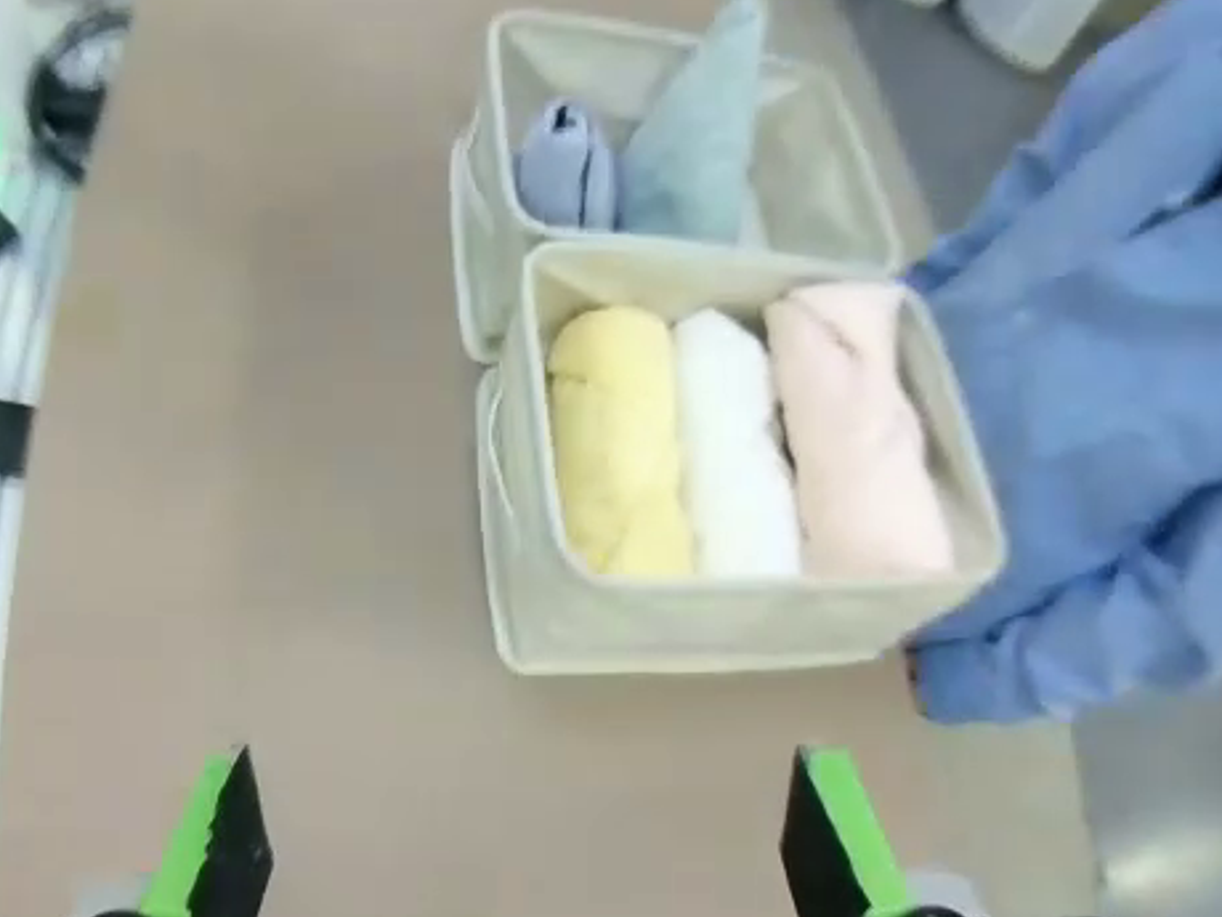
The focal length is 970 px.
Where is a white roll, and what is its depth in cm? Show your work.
Location: (729, 439)
Edges: (685, 454), (776, 439)
Size in pixels = √((776 - 685)² + (454 - 439)²) = 92 px
Actual size ≈ 6.0 cm
Depth = focal length · actual size / size in pixels = 970 · 6.0 / 92 = 63.3 cm
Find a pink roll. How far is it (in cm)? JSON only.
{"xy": [854, 429], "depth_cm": 54.4}
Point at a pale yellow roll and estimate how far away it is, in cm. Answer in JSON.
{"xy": [614, 434], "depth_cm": 57.9}
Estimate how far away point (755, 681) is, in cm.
61.1
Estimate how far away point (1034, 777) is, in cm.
137.3
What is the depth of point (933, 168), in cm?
230.0
